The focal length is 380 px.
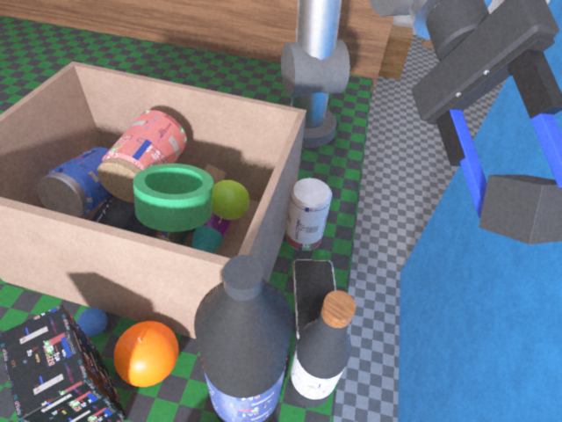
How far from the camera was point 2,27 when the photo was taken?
1.156 meters

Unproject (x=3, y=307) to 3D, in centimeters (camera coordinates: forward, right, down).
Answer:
(57.5, -41.9, 14.5)

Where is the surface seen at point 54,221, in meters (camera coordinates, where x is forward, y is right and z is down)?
(0.416, -0.247, 0.011)

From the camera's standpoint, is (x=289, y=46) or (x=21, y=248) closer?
(x=21, y=248)

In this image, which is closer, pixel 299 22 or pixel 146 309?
pixel 146 309

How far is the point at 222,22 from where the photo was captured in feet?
3.511

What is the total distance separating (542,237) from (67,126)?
2.239ft

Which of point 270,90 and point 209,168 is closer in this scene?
point 209,168

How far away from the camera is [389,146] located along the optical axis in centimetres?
238.0

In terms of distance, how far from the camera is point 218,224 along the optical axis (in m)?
0.640

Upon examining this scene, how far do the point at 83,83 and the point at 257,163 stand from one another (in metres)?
0.324

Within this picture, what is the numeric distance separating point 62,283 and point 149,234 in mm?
140

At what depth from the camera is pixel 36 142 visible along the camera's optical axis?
0.588 m

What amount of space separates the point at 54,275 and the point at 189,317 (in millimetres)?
201

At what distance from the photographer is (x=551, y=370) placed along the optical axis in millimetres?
623

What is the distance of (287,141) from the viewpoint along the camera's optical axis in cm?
52.9

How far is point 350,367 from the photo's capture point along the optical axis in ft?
4.805

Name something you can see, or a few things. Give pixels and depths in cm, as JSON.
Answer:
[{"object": "ball", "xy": [92, 321], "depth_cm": 53.1}, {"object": "block", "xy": [522, 208], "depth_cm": 31.4}, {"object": "jar", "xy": [75, 185], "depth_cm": 56.1}]
